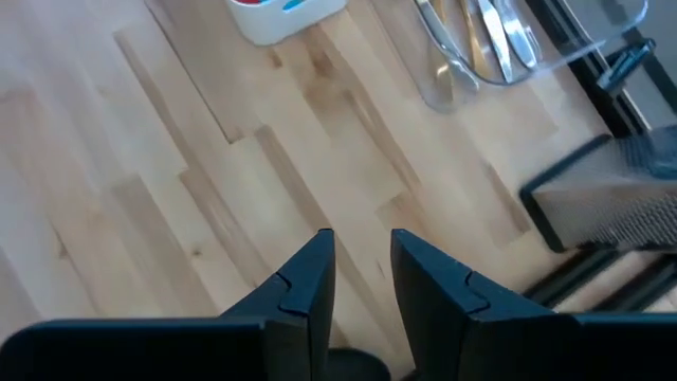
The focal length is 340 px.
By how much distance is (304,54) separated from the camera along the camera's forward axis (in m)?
0.352

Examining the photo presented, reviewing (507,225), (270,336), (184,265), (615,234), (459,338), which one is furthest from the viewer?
(507,225)

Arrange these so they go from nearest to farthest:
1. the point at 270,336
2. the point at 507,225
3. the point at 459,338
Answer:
the point at 270,336, the point at 459,338, the point at 507,225

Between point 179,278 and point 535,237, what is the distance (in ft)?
1.164

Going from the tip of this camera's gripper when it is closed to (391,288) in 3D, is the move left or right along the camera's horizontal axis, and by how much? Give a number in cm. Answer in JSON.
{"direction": "right", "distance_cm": 4.2}

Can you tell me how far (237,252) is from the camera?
0.326 metres

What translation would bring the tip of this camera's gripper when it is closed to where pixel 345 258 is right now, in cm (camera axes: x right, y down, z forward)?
(-0.3, 5.1, 22.5)

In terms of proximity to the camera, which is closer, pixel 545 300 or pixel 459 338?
pixel 459 338

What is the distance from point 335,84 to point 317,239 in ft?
0.932

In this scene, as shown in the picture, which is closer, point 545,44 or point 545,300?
point 545,300

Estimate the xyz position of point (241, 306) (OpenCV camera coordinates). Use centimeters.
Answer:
(-1.7, 2.2, 6.2)

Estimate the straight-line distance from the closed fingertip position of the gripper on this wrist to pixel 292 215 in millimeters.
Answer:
231

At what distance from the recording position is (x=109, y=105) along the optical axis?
329mm

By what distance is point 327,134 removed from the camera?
1.133ft

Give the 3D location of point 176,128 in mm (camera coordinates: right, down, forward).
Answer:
(-156, -57, 332)

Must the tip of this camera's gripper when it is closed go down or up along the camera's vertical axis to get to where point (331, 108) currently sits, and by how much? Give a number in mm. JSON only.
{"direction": "up", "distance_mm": 98}

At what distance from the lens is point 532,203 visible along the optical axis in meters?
0.349

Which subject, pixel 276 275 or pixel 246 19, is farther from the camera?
pixel 246 19

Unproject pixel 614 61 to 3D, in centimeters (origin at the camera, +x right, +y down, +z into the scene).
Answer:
(29.2, -13.2, 35.9)

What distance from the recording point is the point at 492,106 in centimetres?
36.4

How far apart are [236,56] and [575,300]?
1.371 feet

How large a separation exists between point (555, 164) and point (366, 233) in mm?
217

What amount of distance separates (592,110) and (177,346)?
46.3 centimetres

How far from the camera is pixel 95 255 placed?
12.35 inches

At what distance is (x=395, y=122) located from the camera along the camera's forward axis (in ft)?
1.158

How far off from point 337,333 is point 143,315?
180 mm

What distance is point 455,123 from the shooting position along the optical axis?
35.9cm
